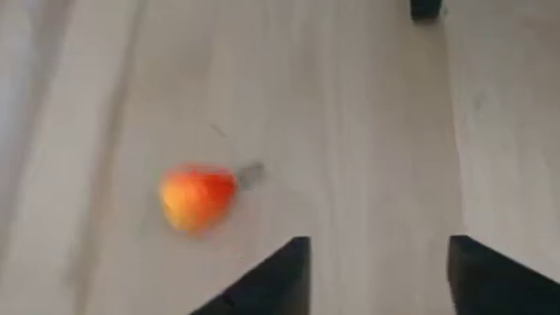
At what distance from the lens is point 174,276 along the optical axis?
23.0 centimetres

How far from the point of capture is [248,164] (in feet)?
0.818

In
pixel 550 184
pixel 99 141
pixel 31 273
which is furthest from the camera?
pixel 99 141

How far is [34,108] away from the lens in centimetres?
28.3

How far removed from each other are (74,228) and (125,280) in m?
0.041

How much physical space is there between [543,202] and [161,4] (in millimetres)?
255

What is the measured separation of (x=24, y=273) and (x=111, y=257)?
0.044 metres

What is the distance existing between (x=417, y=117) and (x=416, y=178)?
36mm

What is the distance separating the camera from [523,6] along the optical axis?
26.7 centimetres

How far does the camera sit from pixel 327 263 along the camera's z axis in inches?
8.73

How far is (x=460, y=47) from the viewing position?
261 millimetres

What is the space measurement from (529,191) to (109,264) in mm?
217

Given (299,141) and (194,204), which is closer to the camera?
(194,204)

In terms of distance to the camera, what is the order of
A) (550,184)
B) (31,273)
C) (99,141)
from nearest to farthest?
(550,184)
(31,273)
(99,141)

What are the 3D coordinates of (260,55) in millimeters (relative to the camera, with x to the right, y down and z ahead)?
(-10, -60, 277)

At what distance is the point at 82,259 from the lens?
240mm

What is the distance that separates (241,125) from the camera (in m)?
0.260

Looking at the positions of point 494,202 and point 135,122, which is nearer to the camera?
point 494,202

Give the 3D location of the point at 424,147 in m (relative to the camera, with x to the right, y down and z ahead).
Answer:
(0.078, -0.005, 0.239)

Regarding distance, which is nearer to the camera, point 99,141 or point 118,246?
point 118,246

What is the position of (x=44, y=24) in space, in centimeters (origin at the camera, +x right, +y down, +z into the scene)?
(-14.7, -8.3, 30.8)

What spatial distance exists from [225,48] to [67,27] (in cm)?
10.4

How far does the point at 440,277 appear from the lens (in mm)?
211
